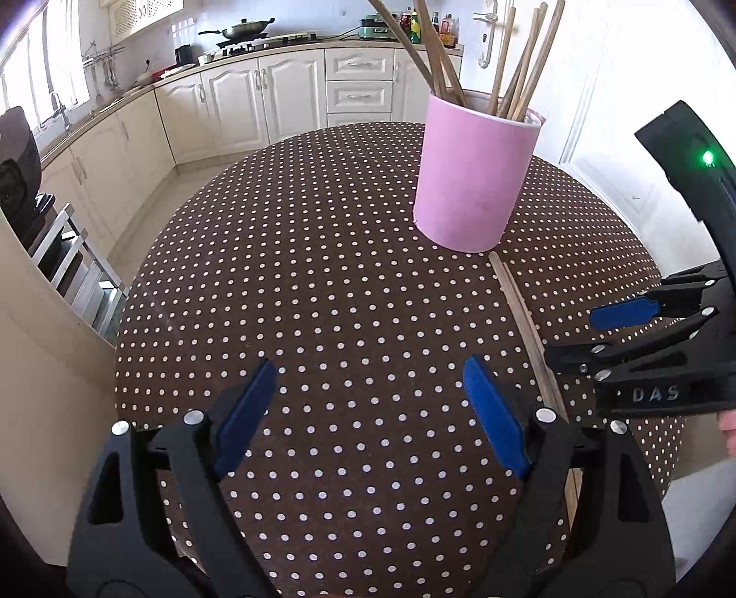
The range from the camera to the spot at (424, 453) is 13.9 cm.
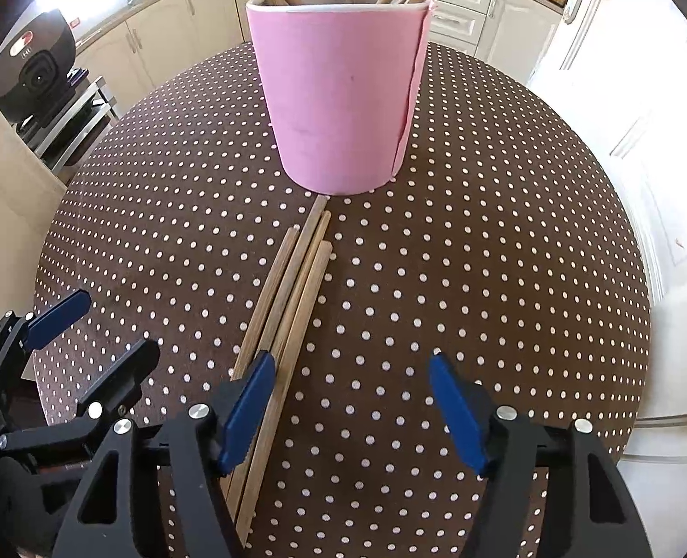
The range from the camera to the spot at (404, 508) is 10.2 cm.
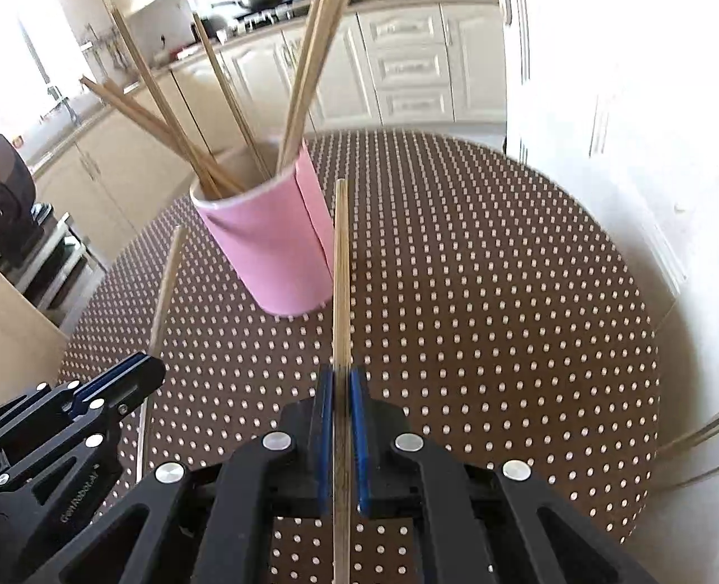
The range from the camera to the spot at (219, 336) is 28.2 cm.
